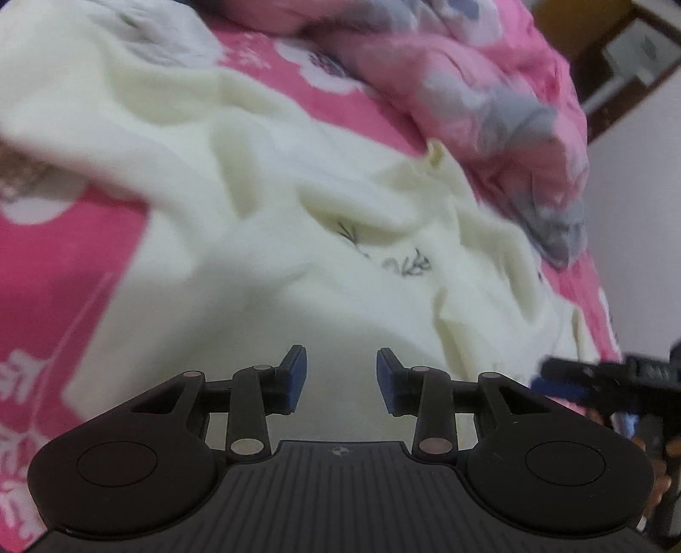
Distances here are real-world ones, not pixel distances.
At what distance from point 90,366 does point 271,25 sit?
0.510m

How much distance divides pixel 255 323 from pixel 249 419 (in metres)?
0.134

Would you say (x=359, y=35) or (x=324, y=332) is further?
(x=359, y=35)

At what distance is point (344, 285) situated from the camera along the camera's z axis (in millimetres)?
239

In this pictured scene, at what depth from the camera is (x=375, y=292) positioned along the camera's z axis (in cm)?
26.2

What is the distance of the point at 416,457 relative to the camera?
0.061 meters

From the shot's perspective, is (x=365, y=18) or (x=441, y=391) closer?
(x=441, y=391)

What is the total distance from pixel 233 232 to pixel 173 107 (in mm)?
132

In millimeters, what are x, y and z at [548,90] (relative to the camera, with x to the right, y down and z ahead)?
(575, -550, 648)

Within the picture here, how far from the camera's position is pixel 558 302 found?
18.54 inches

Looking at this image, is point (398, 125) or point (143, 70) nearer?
point (143, 70)

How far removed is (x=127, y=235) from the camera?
18.7cm

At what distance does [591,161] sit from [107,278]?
227.5 centimetres

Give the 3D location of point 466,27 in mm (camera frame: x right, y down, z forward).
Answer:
(239, -506, 444)

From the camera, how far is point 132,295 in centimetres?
16.5

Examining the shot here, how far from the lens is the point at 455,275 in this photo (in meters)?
0.326

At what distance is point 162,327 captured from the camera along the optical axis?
0.550ft

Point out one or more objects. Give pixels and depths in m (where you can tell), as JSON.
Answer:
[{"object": "cream fluffy knit sweater", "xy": [272, 238], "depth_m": 0.220}, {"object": "pink floral bedsheet", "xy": [55, 272]}]
